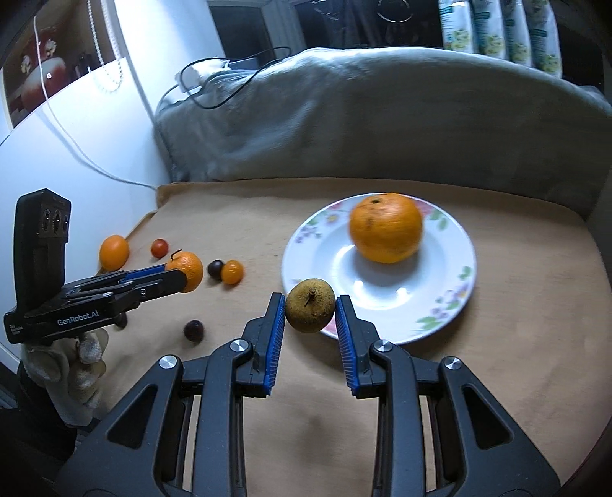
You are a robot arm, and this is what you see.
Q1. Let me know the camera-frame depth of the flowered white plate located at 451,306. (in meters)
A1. 0.151 m

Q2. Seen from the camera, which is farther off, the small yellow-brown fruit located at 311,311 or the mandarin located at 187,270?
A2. the mandarin

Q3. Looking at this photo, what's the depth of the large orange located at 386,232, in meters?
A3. 0.191 m

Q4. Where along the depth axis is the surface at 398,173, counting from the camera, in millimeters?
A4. 286 mm

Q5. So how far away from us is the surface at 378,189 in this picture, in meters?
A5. 0.297 m

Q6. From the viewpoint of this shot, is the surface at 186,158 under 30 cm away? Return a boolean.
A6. false

